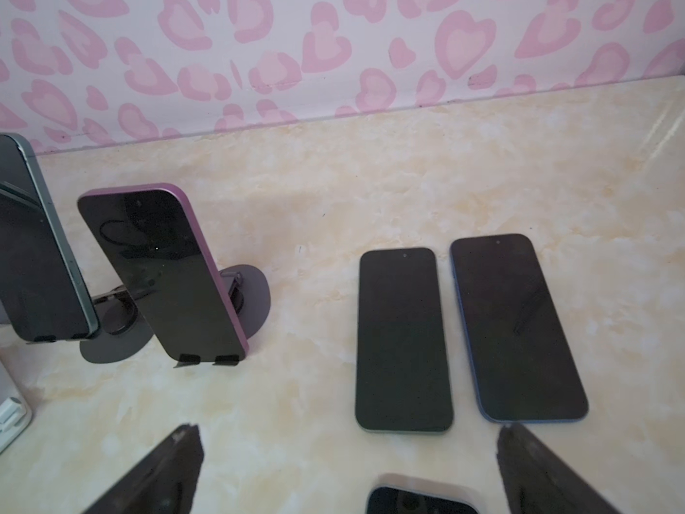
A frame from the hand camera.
Rotate the picture so its right edge becomes the top. Is the purple-edged phone at <166, 271> now above or below the taller phone at <13, 241>?
above
Cutting a strip off one side of this photo to lose the taller phone at <13, 241> but keep the purple-edged phone at <166, 271>, which side should I cut, right or left?
left
